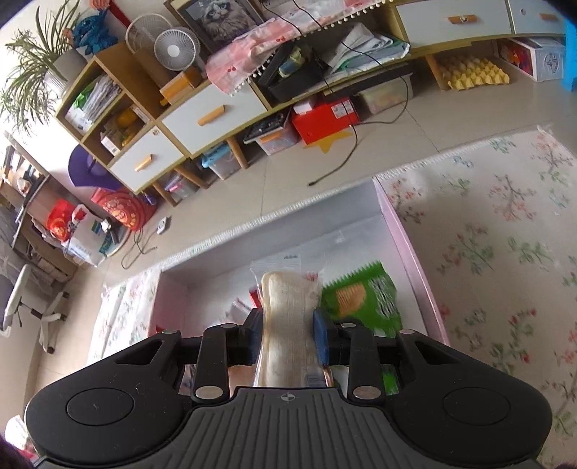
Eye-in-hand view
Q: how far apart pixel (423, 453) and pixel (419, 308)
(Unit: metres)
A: ~0.159 m
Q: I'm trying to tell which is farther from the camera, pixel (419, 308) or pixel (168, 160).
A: pixel (168, 160)
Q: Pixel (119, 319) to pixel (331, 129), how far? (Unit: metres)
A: ~0.892 m
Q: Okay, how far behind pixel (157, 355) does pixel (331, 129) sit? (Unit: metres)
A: ~0.850 m
